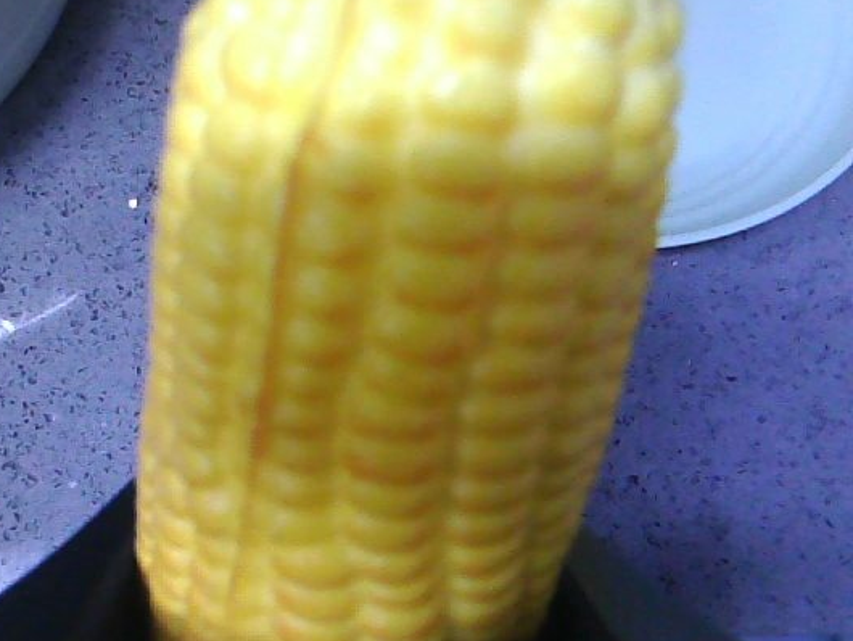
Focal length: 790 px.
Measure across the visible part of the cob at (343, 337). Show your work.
True span: about 4.5 cm
Edge pixels: (151, 325), (627, 357)
Span in the image = sqrt((627 - 151)^2 + (357 - 325)^2) = 477 px
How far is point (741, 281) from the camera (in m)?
0.249
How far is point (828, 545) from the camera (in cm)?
23.1
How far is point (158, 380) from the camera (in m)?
0.077
